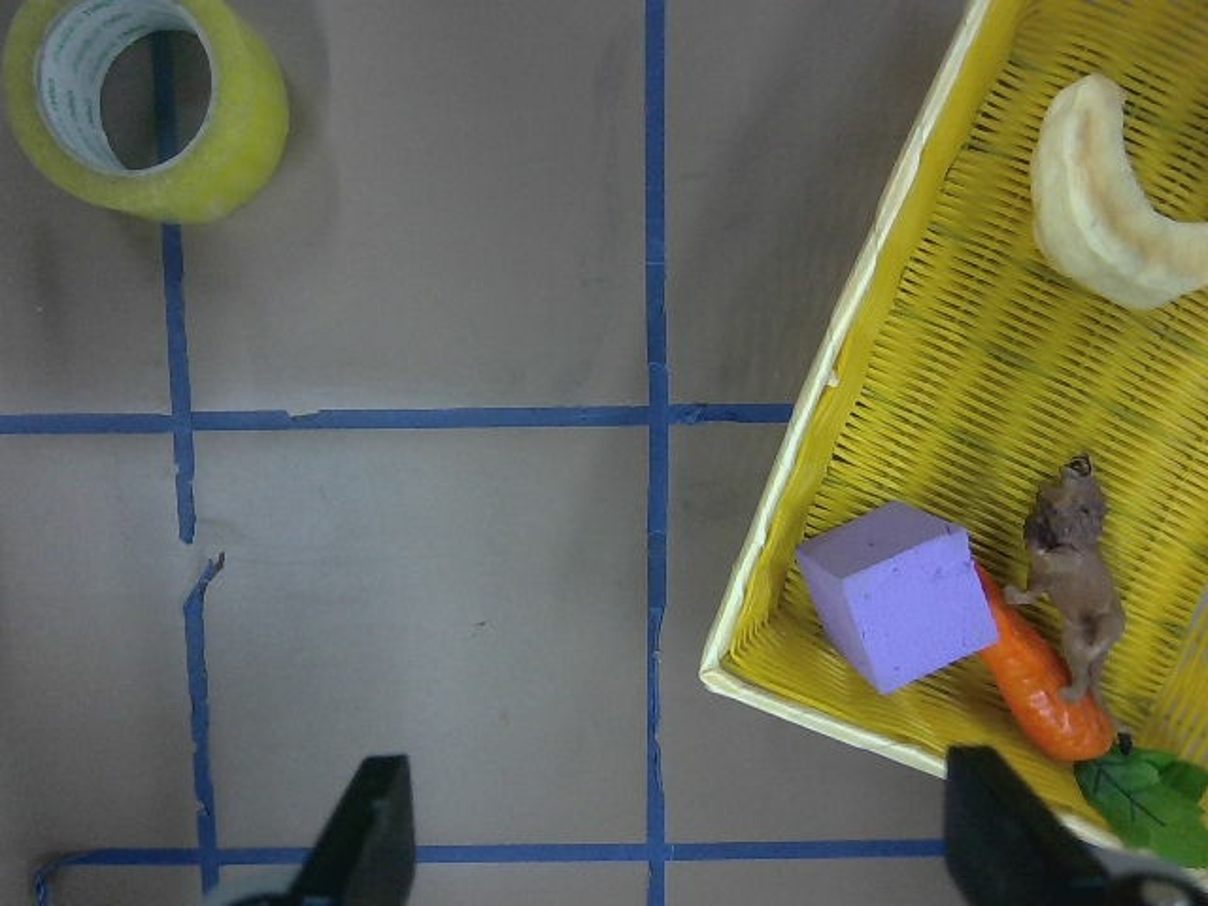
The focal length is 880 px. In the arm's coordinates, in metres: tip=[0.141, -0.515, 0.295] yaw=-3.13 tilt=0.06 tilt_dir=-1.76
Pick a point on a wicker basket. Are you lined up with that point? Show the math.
Wicker basket: at (971, 369)
Where the gripper would land: (629, 539)
Gap right in the picture ≈ 0.173 m
Gap up in the picture ≈ 0.085 m
Picture right, in the arm's axes = (cos(yaw), sin(yaw)) = (cos(-3.13), sin(-3.13)) = (-1.000, -0.012)
Picture up, in the arm's axes = (-sin(yaw), cos(yaw)) = (0.012, -1.000)
Move = gap right · picture right + gap up · picture up = 0.173 · (-1.000, -0.012) + 0.085 · (0.012, -1.000) = (-0.172, -0.087) m
Goal = tip + move = (0.141, -0.515) + (-0.172, -0.087) = (-0.031, -0.602) m
Length of the move = √((-0.172)² + (-0.087)²) = 0.193 m
Lined up (within 0.02 m)? 0.193 ≥ 0.02, so no
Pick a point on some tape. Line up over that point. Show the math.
Tape: at (65, 42)
Where the gripper would land: (629, 539)
Gap right in the picture ≈ -0.254 m
Gap up in the picture ≈ 0.241 m
Picture right, in the arm's axes = (cos(yaw), sin(yaw)) = (cos(-3.13), sin(-3.13)) = (-1.000, -0.012)
Picture up, in the arm's axes = (-sin(yaw), cos(yaw)) = (0.012, -1.000)
Move = gap right · picture right + gap up · picture up = -0.254 · (-1.000, -0.012) + 0.241 · (0.012, -1.000) = (0.257, -0.238) m
Goal = tip + move = (0.141, -0.515) + (0.257, -0.238) = (0.398, -0.753) m
Length of the move = √(0.257² + (-0.238)²) = 0.350 m
Lined up already (within 0.02 m)? 0.350 ≥ 0.02, so no
